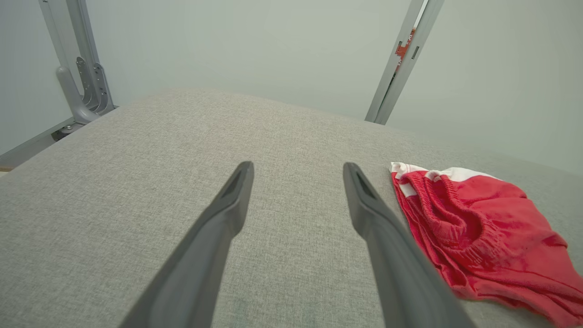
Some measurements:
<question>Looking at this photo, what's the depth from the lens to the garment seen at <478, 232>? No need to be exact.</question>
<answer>The camera is 7 in from the garment seen at <478, 232>.</answer>
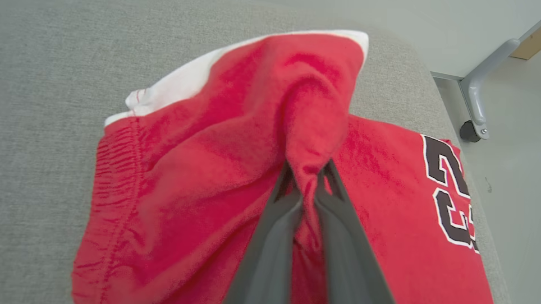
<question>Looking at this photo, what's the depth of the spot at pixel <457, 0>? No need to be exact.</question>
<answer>The camera is 22 in from the spot at pixel <457, 0>.</answer>
